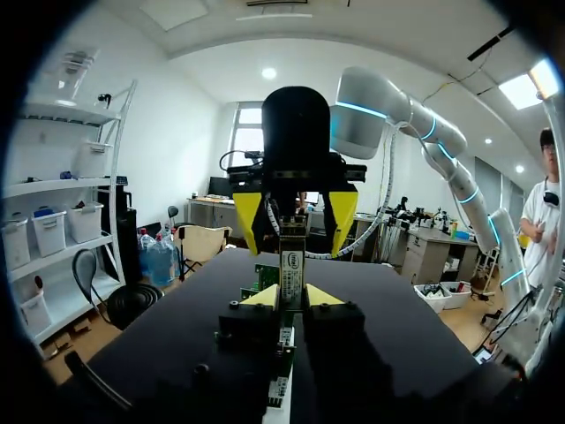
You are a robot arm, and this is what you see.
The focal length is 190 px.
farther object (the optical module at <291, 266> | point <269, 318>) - The optical module at <291, 266>.
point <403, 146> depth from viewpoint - 2.64 meters.
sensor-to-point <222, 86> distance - 2.29 meters.
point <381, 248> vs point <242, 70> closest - Point <242, 70>.
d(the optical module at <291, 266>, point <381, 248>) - 2.83 meters.
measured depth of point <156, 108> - 1.55 meters.
